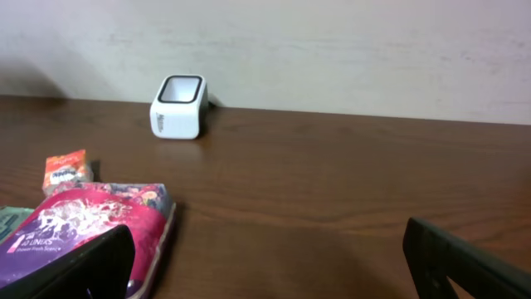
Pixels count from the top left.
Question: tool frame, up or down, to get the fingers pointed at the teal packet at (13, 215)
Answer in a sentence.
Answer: In the gripper's own frame, the vertical direction toward the teal packet at (13, 215) is down.

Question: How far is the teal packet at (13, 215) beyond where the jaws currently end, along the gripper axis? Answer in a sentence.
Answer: The forward distance from the fingertips along the approach axis to the teal packet at (13, 215) is 6.0 inches.

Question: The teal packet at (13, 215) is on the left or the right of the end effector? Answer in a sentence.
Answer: For alignment with the teal packet at (13, 215), the direction of travel is left.

